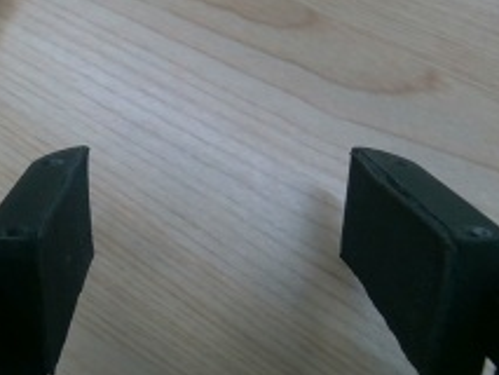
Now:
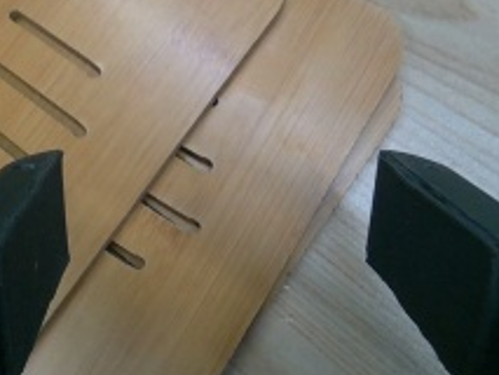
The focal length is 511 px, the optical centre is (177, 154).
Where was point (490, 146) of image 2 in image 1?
[68, 3]
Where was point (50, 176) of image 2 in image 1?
on the gripper
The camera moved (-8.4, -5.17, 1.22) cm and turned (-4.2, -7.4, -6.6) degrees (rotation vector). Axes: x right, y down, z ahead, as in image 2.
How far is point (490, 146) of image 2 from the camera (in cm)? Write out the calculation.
In image 1: (68, 3)
Lens distortion: small
With the camera's turn undone = (68, 3) rotated by (4.2, 7.4, 6.6) degrees = (154, -44)
Shift in x = 154 − 490 = -336 px
Pixels from centre = 154 − 177 = -23 px
Depth = (focal length × move right − pixels from centre × move ahead) ÷ shift = (511 × (-8.4) − (-23) × 1.22) ÷ (-336) = (-4292.4 − (-28.06)) ÷ (-336) = -4264.34 ÷ (-336) = 12.7 cm
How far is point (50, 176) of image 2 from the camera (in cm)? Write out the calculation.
In image 1: it moves with the camera, so can't triangulate
Depth by eye ≈ 8.6 cm
